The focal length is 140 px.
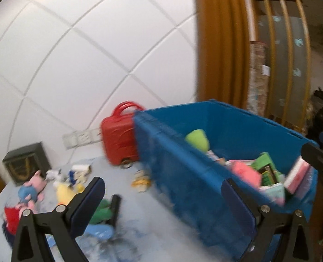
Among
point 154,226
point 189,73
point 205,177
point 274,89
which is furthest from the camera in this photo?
point 274,89

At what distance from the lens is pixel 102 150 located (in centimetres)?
74.5

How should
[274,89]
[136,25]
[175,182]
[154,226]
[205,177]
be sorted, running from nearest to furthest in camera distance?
[205,177] → [175,182] → [154,226] → [136,25] → [274,89]

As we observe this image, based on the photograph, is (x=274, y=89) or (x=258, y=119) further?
(x=274, y=89)

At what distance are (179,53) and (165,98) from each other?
293 millimetres

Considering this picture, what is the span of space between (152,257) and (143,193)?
10.45 inches

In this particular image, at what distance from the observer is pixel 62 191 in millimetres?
314

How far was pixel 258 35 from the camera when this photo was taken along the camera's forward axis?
990 mm

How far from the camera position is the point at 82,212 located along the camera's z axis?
0.226 feet

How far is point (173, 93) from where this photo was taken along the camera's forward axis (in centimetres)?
83.8

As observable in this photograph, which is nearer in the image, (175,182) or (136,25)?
(175,182)

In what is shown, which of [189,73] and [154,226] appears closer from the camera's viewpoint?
[154,226]

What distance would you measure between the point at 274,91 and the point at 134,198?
1.563 m

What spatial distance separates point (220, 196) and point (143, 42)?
0.747 metres

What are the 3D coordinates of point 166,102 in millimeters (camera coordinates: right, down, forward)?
(30, -172, 837)

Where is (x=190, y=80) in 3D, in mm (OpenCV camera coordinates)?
(183, -328, 854)

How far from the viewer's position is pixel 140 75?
0.705 metres

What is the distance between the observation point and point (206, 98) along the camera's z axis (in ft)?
2.756

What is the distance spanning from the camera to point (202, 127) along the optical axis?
2.294 ft

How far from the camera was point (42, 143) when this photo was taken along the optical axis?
0.555 metres

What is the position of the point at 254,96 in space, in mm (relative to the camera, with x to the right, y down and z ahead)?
(819, -315, 1024)

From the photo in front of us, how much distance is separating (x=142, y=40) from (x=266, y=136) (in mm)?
731

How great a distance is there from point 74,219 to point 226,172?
21.3 centimetres
